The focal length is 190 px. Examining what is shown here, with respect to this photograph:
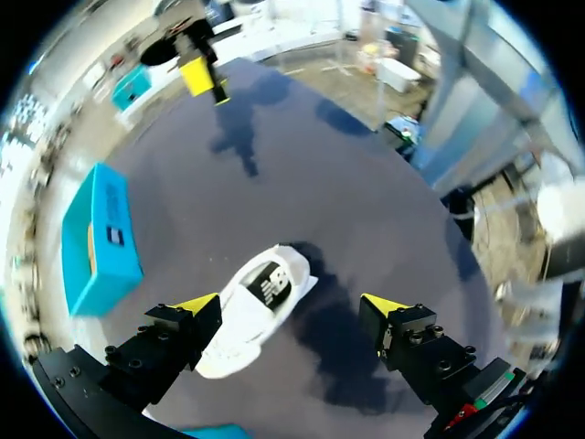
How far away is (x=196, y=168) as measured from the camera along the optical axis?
415 mm

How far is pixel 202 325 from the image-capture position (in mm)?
76

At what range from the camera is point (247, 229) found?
356 millimetres

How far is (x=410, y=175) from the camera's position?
0.353 meters

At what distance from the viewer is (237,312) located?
233 mm

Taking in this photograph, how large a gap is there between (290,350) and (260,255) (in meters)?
0.186

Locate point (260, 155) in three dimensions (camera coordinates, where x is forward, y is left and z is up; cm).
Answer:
(40.3, 6.8, 15.2)

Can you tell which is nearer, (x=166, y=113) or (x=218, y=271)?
(x=218, y=271)

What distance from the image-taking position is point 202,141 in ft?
1.450

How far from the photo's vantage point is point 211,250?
1.156 ft

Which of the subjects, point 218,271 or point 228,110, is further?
point 228,110

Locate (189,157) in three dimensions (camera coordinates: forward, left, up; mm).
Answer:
(430, 263, 171)

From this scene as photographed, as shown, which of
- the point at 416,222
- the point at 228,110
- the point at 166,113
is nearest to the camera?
the point at 416,222

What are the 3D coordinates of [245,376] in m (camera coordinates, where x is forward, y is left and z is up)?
(0.274, 0.086, -0.288)

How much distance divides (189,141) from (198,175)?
13.9 cm

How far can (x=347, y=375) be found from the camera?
25.9 cm

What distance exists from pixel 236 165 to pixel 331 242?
0.858 ft

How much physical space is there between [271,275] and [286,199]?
148 millimetres

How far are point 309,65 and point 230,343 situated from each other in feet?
8.152

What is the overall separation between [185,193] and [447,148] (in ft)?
2.568

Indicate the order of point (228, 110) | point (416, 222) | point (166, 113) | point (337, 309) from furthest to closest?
point (166, 113), point (228, 110), point (416, 222), point (337, 309)

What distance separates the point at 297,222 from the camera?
1.147ft

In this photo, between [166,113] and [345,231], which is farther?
[166,113]
